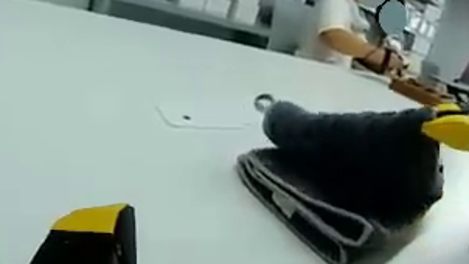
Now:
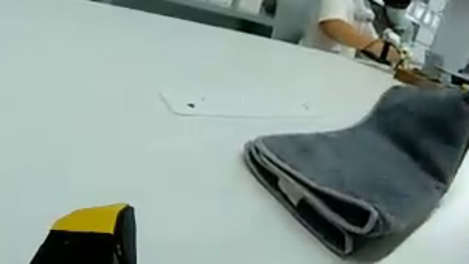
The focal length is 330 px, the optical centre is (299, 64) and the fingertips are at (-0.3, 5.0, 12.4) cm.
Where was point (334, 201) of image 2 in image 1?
[328, 214]
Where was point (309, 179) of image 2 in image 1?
[302, 192]
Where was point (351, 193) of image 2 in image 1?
[344, 206]
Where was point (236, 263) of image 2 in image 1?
out of view
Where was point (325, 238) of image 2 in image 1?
[319, 249]
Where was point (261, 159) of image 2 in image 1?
[255, 172]
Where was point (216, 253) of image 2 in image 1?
[211, 263]
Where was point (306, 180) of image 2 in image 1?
[299, 194]
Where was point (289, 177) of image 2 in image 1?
[283, 191]
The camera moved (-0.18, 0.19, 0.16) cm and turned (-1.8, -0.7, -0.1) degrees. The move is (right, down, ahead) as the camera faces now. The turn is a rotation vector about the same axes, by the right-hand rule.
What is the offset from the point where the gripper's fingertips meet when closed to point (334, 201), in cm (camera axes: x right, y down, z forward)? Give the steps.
In image 1: (328, 214)
Lens distortion: too large to triangulate
Depth by eye ≈ 24.6 cm
Right of the camera ≈ 2.8 cm
Down from the camera ≈ 10.9 cm
Offset = (right, down, depth) - fingertips = (2.8, 10.9, 24.6) - (-0.3, 5.0, 12.4) = (3.1, 5.9, 12.2) cm
Between the fingers? no
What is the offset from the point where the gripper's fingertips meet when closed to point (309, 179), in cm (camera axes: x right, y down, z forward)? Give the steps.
In image 1: (302, 192)
Lens distortion: small
Without the rotation = (302, 192) rotated by (1.8, 0.7, 0.1) degrees = (306, 180)
Disparity in x = 306 - 309 = -3 px, too small to triangulate
Depth by eye ≈ 26.7 cm
Right of the camera ≈ 0.9 cm
Down from the camera ≈ 9.7 cm
Offset = (right, down, depth) - fingertips = (0.9, 9.7, 26.7) - (-0.3, 5.0, 12.4) = (1.2, 4.7, 14.3) cm
Between the fingers? no
